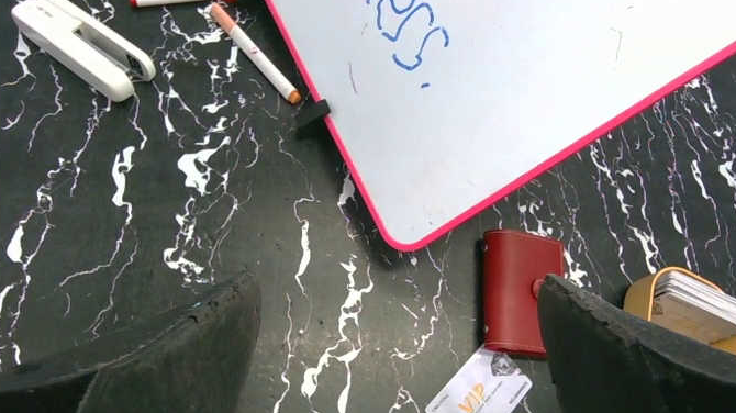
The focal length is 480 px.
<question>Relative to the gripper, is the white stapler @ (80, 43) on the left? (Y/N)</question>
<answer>Y.</answer>
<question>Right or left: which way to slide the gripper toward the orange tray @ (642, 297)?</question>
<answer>Right.</answer>
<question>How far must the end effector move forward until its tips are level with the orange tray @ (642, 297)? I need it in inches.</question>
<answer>Approx. 5.7 inches.</answer>
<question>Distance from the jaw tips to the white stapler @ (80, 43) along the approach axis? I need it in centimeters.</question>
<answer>Approx. 26.3 centimeters.</answer>
